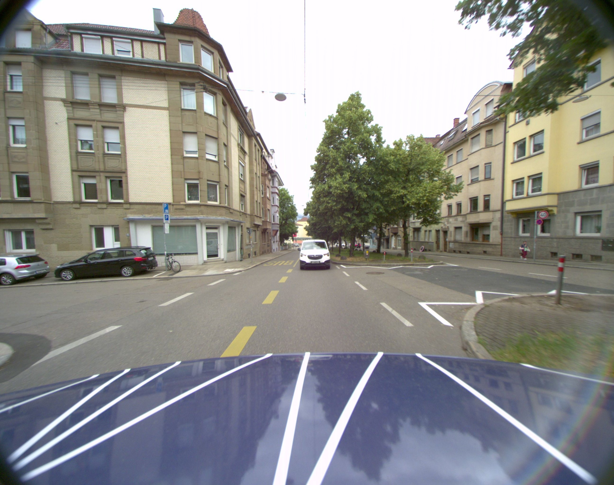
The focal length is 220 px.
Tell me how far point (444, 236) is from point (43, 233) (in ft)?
128

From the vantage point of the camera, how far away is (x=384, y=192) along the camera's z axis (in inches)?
631

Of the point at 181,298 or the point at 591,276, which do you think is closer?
the point at 181,298

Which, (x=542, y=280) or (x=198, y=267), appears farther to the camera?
(x=198, y=267)

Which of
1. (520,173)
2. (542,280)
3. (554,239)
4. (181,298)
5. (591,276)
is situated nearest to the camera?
(181,298)

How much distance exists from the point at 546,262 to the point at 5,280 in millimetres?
34216

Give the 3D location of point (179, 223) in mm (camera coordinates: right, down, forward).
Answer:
(-9031, -1524, 15141)

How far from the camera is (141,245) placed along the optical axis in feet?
48.6

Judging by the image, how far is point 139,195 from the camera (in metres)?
14.6

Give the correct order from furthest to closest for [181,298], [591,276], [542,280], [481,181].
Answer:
[481,181], [591,276], [542,280], [181,298]

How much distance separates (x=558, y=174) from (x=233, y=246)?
2571cm

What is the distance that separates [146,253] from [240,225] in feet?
25.9

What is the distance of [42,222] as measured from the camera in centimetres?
1349

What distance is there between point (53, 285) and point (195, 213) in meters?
7.93

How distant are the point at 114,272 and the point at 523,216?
3005 cm

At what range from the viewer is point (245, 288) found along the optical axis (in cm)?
850

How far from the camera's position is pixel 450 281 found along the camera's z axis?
8786 millimetres

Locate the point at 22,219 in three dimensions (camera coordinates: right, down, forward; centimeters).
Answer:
(-1746, -156, 1316)

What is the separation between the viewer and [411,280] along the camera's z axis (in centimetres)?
927

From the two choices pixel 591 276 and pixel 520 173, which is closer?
pixel 591 276

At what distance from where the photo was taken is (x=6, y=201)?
1296 cm

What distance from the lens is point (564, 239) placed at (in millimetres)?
15576

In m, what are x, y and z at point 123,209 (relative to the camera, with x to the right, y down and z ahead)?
(-12.43, -2.37, 14.47)
